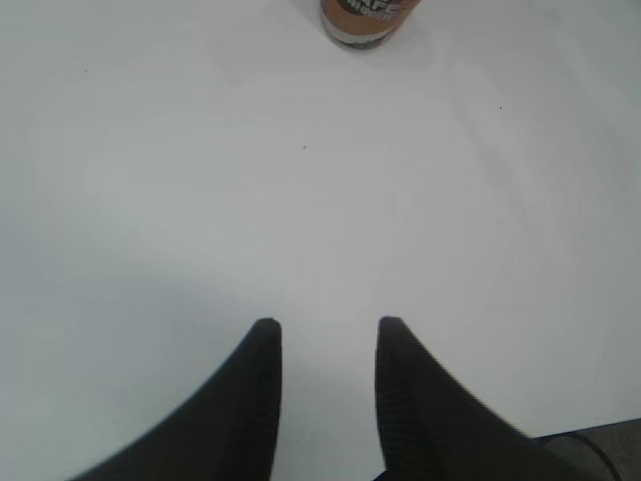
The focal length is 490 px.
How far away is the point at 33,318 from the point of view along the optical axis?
0.291 meters

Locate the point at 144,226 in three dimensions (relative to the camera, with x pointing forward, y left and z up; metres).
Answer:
(0.310, 0.111, -0.002)

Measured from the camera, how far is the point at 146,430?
0.982 ft

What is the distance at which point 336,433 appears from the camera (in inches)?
12.76

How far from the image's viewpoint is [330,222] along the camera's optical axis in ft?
1.106

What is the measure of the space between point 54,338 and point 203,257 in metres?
0.097

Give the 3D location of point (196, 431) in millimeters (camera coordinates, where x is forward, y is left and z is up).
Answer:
(73, 18, -30)

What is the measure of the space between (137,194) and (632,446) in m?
0.407

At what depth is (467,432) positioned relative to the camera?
7.2 cm

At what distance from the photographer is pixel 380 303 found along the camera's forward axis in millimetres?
340

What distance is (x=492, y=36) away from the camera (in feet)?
1.249

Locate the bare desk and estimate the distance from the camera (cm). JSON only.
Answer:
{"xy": [201, 200], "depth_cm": 31.9}

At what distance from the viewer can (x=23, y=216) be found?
29.5 centimetres

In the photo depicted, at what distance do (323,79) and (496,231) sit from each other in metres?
0.168

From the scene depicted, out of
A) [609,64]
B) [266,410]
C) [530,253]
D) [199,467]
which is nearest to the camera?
[199,467]

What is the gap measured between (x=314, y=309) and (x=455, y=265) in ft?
0.353

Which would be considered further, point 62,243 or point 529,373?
point 529,373

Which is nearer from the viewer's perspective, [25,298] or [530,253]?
[25,298]
